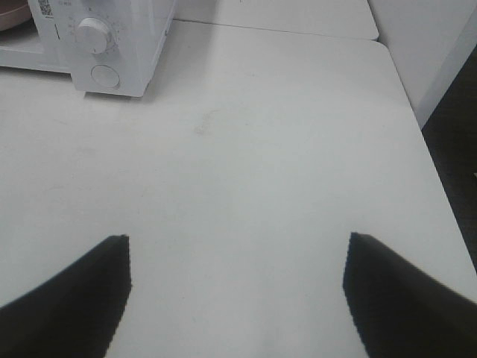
[request] Imagine arms parked at each side of the frame. Which arm, right or left, would need to stretch less to reach the knob? Format: JSON
[reply] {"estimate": "left"}
[request] If you counted objects on each side of the photo's vertical midline, which side's count, right or left, would include the round button at pixel (106, 76)? Format: JSON
[reply] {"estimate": "left"}
[request] If this photo were cropped to just its right half, would most of the round button at pixel (106, 76) survive the crop? Format: JSON
[reply] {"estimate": "no"}
